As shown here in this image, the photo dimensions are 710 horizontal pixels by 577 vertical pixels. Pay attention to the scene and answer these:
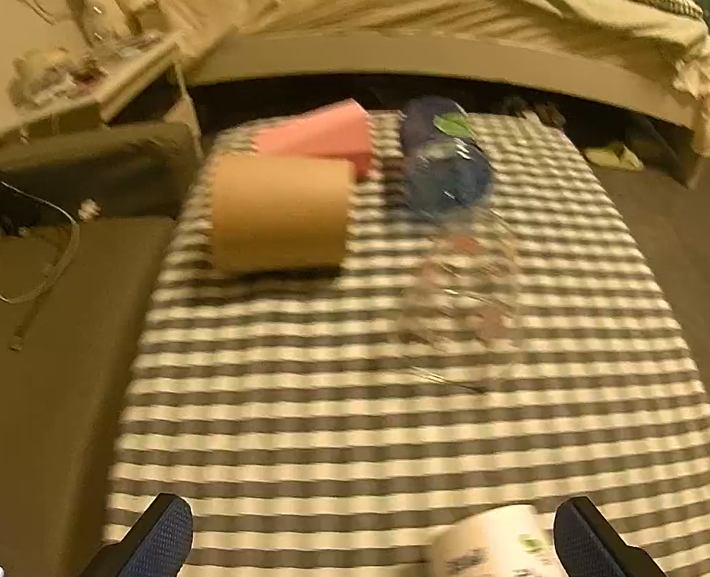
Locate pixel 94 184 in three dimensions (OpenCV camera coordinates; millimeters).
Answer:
(-478, -214, 706)

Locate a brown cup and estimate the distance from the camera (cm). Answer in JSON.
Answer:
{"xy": [281, 213], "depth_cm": 26.7}

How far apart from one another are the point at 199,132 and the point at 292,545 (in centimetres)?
156.7

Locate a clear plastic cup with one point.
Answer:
(464,285)

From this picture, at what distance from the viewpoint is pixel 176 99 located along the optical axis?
1.215 metres

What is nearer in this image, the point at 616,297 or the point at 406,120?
the point at 616,297

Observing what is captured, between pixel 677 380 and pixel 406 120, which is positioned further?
pixel 406 120

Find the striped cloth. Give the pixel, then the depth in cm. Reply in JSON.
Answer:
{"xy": [389, 428], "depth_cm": 23.6}

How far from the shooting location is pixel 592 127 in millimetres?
1483

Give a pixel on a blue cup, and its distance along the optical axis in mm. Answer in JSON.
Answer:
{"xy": [443, 159], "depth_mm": 316}

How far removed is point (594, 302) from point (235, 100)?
1.703 metres

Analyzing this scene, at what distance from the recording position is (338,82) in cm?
161.9

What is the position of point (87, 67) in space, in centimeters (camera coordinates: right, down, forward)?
(-70.2, -63.0, 91.7)

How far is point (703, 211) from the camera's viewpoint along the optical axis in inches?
48.73

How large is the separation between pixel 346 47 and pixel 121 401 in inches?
44.95

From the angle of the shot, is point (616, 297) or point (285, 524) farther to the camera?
point (616, 297)

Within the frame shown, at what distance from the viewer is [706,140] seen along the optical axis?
1.123m

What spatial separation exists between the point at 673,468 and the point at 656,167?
1.664 m

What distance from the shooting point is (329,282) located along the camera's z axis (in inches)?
12.21

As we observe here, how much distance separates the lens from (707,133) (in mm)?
1105

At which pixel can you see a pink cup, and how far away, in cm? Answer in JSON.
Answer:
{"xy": [321, 134], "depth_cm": 35.4}

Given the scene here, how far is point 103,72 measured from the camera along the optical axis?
0.884 m

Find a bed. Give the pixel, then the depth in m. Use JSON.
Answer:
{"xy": [425, 5], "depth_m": 1.093}
